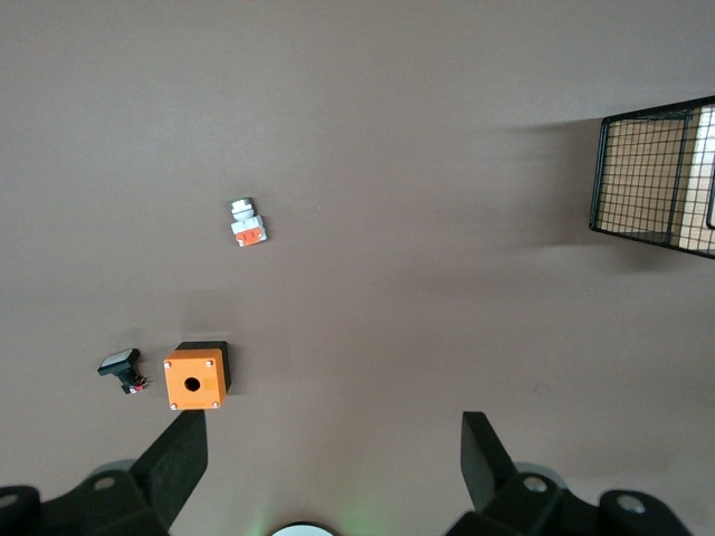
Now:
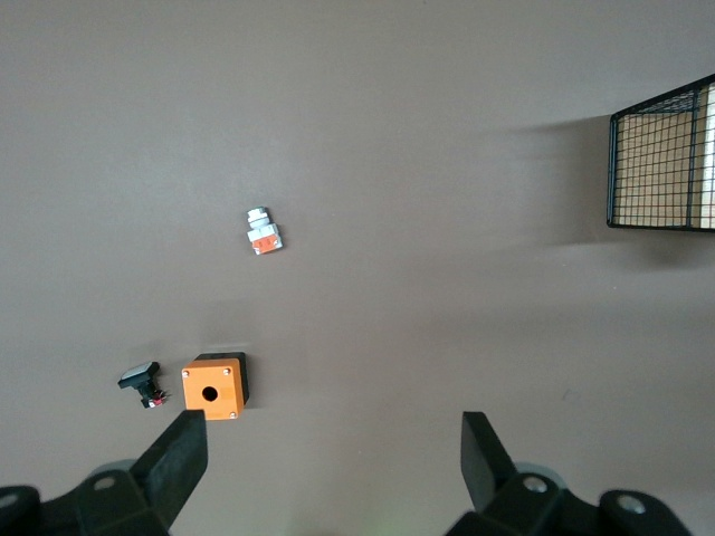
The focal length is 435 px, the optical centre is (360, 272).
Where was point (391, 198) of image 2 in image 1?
[379, 193]
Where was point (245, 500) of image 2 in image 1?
[226, 481]
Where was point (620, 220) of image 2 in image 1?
[603, 225]
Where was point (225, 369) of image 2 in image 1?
[207, 360]
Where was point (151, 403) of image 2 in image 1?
[132, 389]
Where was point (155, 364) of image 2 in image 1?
[136, 351]
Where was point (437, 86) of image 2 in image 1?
[431, 79]
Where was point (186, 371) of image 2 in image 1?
[168, 362]
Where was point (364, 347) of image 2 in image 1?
[347, 339]
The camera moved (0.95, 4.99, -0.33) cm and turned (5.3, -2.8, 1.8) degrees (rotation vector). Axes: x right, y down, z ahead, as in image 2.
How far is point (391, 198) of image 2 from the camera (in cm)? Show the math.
Same point in image 1: (379, 193)
Lens distortion: small
Corrected for the turn = (379, 193) rotated by (-5.3, 2.8, -1.8) degrees = (398, 233)
Disparity in y = 233 - 198 = 35 px
Pixels from centre = 233 - 272 = -39 px
Depth = (focal length × move down - pixels from centre × move ahead) / disparity = (435 × 4.99 - (-39) × (-0.33)) / 35 = (2170.65 - 12.87) / 35 = 2157.78 / 35 = 61.7 cm
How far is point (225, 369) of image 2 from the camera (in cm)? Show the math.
Same point in image 1: (207, 360)
Lens distortion: small
Corrected for the turn = (207, 360) rotated by (-5.3, 2.8, -1.8) degrees = (231, 406)
Disparity in y = 406 - 369 = 37 px
Pixels from centre = 406 - 272 = 134 px
Depth = (focal length × move down - pixels from centre × move ahead) / disparity = (435 × 4.99 - 134 × (-0.33)) / 37 = (2170.65 - (-44.22)) / 37 = 2214.87 / 37 = 59.9 cm
